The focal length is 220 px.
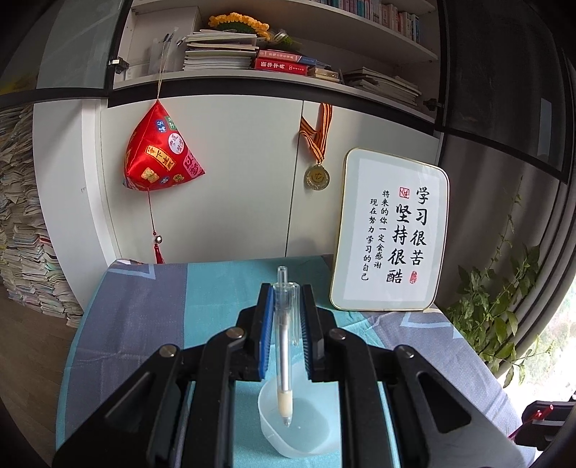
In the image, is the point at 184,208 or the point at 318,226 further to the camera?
the point at 318,226

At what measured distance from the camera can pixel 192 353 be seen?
70 mm

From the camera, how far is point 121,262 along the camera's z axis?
0.337 meters

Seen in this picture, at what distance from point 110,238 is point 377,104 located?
877mm

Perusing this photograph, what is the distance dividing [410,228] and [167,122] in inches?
19.45

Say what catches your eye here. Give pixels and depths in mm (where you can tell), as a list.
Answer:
- red hanging ornament (158, 155): 338 mm
- clear pen (284, 356)
- translucent plastic cup (306, 432)
- medal (317, 176): 566 mm

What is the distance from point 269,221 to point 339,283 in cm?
33.9

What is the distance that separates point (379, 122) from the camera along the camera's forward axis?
0.537m

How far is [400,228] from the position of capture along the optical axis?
11.99 inches

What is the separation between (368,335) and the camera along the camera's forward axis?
271 millimetres

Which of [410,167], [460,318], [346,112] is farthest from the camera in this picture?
[346,112]

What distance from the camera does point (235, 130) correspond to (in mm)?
465

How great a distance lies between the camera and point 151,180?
1.165 ft

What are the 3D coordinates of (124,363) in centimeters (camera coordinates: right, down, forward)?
(-19.8, 15.4, 17.4)

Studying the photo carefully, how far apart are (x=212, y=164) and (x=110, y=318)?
1.312ft

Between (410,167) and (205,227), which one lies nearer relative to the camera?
(410,167)

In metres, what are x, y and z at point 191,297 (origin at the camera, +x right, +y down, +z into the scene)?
(-0.147, 0.093, 0.299)

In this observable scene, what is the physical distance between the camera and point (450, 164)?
0.649m
